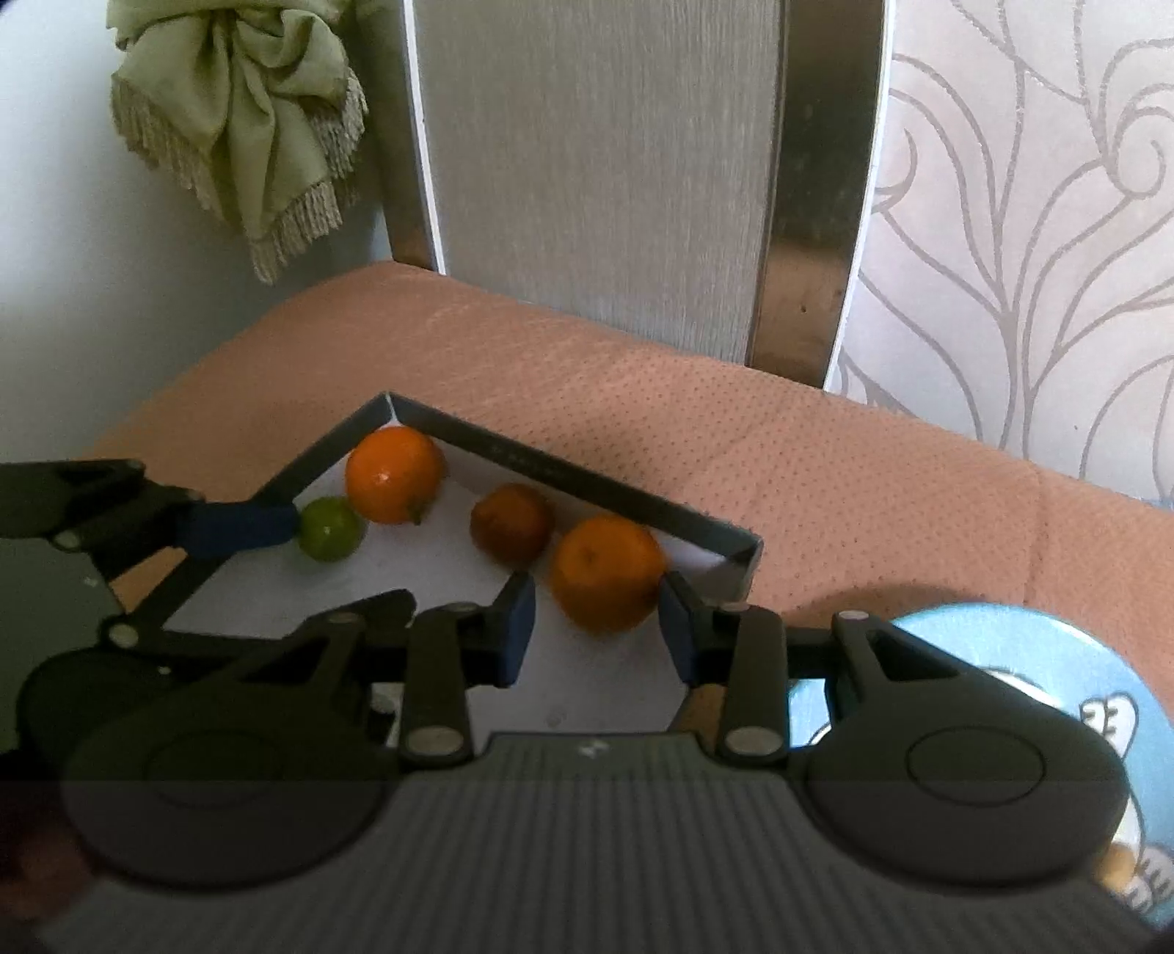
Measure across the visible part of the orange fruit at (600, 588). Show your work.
True span ~ 3.9 cm
Opposite edges: (587, 631), (624, 518)
Span in pixels = sqrt((624 - 587)**2 + (631 - 518)**2) = 119 px
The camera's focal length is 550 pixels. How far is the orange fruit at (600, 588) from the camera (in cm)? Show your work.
Distance = focal length * true span / span in pixels = 550 * 3.9 / 119 = 18.0 cm
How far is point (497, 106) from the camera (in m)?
0.334
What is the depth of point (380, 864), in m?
0.036
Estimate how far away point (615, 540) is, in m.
0.175
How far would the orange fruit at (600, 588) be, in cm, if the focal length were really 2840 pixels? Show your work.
Distance = focal length * true span / span in pixels = 2840 * 3.9 / 119 = 93.1 cm
